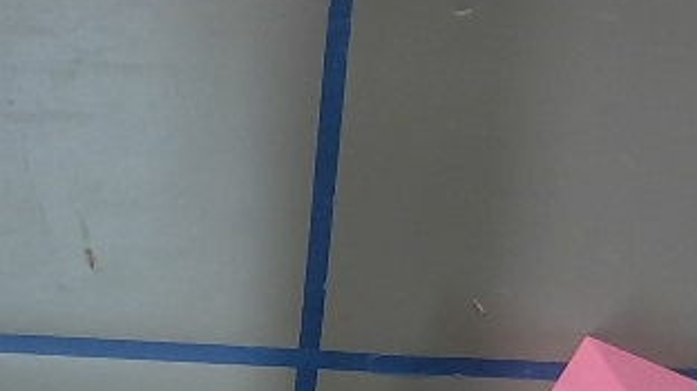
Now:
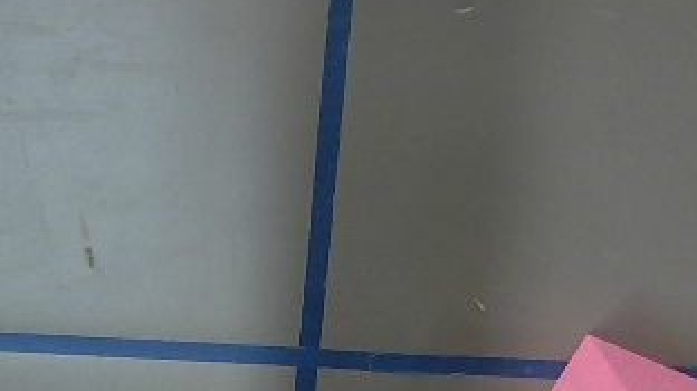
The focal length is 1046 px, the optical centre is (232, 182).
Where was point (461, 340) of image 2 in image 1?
[461, 341]
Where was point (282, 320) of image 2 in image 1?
[282, 322]
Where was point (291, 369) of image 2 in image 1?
[291, 371]
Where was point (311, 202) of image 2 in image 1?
[311, 203]
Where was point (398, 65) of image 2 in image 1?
[398, 67]
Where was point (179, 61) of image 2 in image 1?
[180, 63]
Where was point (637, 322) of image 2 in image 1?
[637, 324]
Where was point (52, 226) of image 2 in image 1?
[53, 228]
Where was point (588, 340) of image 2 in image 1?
[588, 342]
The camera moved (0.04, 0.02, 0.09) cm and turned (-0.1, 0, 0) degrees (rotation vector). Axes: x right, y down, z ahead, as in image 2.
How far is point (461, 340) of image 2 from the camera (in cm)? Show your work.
Same point in image 1: (461, 341)
Lens distortion: small
Without the rotation = (461, 341) rotated by (0.1, 0, 0) degrees = (461, 339)
Shift in y = 339 - 340 = -1 px, too small to triangulate
Depth: about 47.9 cm
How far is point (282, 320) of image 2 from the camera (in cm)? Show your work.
Same point in image 1: (282, 322)
Lens distortion: small
Without the rotation = (282, 322) rotated by (0.1, 0, 0) degrees = (282, 320)
Shift in x = 282 - 282 = 0 px, too small to triangulate
Depth: about 47.6 cm
